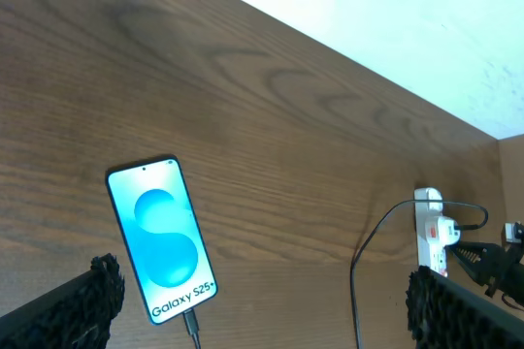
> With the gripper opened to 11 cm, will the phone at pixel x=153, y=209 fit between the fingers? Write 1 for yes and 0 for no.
1
